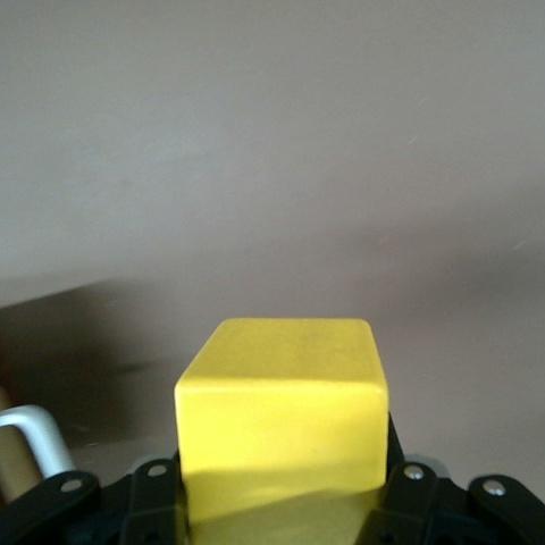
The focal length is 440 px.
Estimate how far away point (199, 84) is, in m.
0.39
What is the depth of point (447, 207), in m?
0.41
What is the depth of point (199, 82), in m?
0.39
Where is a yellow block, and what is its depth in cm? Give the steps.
Location: (282, 400)
Opposite edges: (178, 433), (387, 411)
Size in the image = sqrt((387 - 178)**2 + (433 - 411)**2) = 210 px
Real size ~ 5.0 cm
Distance = focal length * real size / size in the image = 440 * 5.0 / 210 = 10.5 cm
